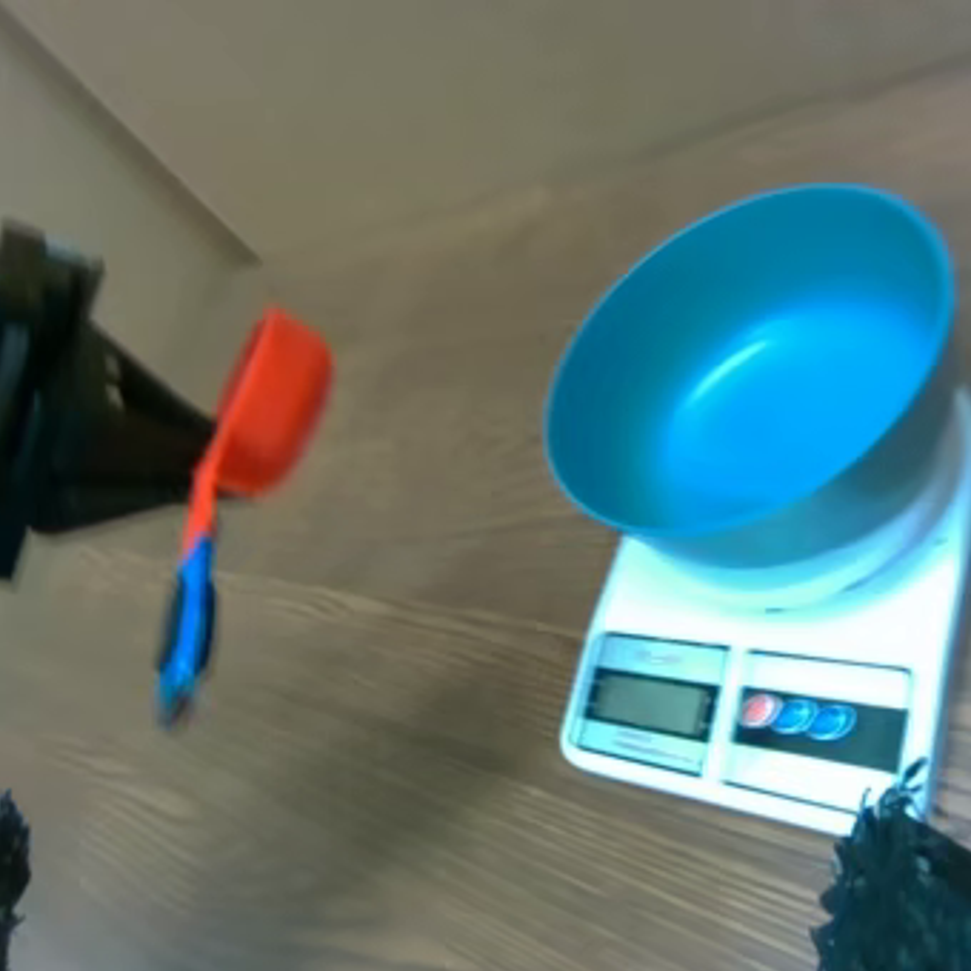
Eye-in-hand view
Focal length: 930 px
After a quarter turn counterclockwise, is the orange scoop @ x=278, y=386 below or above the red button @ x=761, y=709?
below

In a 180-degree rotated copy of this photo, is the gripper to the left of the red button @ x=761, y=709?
no

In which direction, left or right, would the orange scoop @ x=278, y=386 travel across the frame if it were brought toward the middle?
right

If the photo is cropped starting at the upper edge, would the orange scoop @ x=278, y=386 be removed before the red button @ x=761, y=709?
yes

